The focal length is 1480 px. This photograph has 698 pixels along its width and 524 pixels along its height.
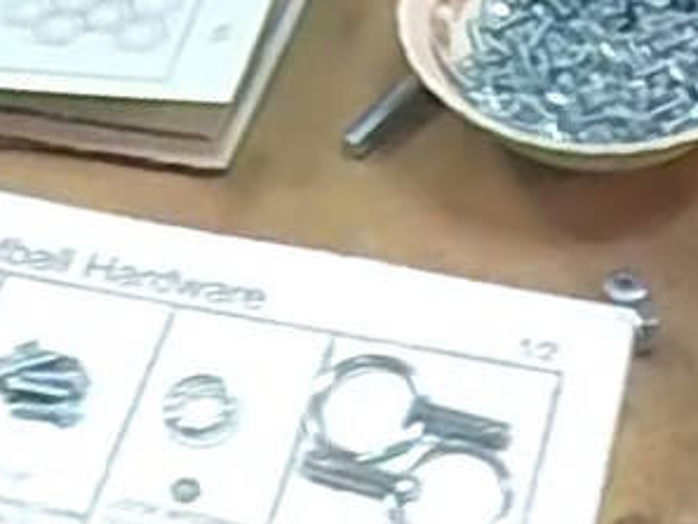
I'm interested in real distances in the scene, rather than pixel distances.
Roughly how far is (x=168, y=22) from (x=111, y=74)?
0.03 m

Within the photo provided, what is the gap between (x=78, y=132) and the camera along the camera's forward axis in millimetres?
600

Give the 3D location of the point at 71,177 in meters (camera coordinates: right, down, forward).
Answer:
(-0.103, -0.031, 0.590)

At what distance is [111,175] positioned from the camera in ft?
1.93

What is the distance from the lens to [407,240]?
0.56 meters

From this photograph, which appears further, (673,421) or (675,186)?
(675,186)

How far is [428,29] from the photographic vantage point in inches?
22.34

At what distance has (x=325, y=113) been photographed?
611mm

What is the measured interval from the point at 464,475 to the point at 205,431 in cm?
6.5

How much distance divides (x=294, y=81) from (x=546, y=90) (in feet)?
0.41

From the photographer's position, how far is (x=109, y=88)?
22.99 inches

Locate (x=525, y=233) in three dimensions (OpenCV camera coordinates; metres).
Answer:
(0.067, -0.011, 0.559)

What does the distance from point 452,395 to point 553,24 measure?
26.0 cm

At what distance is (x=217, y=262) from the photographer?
1.319 feet

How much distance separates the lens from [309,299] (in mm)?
392

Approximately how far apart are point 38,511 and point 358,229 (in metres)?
0.23

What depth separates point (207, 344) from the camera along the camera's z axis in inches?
15.17

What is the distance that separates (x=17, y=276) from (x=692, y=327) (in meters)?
0.23

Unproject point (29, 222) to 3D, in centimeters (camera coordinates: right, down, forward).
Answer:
(-8.5, -1.0, 41.9)
